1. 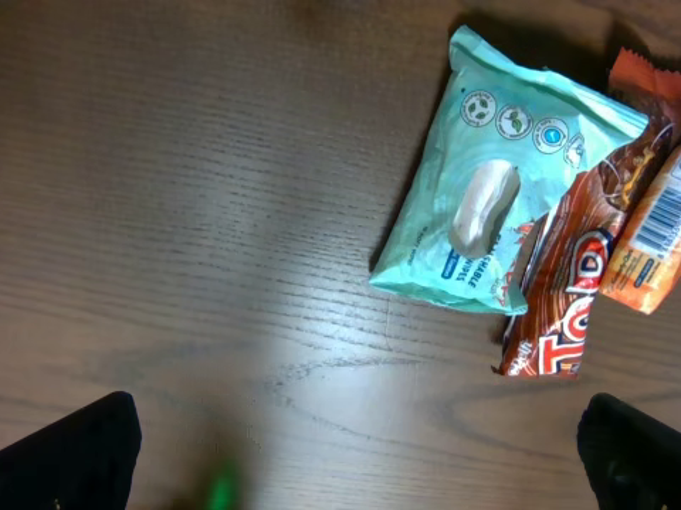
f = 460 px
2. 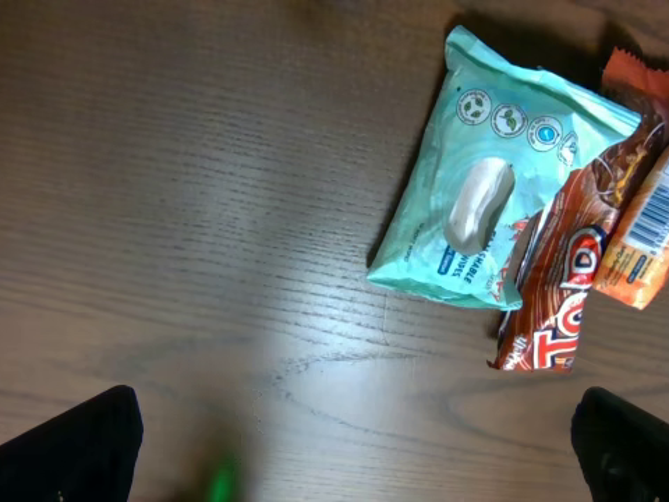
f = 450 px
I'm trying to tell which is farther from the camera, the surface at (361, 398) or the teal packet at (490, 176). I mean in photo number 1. surface at (361, 398)
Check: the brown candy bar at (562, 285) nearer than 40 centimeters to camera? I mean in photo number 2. yes
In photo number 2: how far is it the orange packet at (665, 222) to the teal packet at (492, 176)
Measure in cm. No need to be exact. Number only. 9
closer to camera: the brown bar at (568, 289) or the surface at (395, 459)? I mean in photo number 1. brown bar at (568, 289)
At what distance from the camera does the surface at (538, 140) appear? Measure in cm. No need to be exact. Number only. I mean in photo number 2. 18
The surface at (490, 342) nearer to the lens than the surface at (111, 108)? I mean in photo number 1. no
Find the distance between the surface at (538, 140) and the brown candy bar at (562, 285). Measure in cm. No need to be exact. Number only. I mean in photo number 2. 8
